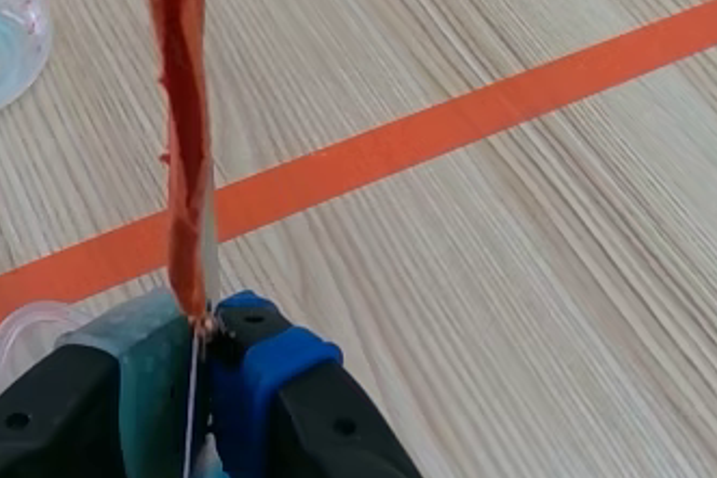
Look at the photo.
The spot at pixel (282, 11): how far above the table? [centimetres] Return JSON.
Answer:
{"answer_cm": 0.0}
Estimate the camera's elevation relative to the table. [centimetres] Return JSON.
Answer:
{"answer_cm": 23.5}
